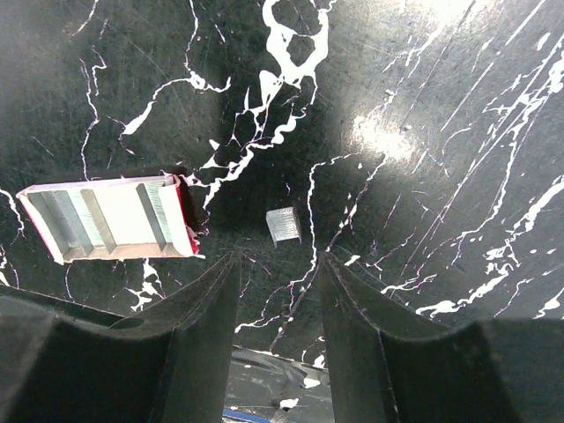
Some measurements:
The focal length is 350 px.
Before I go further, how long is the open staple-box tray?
I make the open staple-box tray about 2.8 inches.
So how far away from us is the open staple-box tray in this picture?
About 6.4 inches.
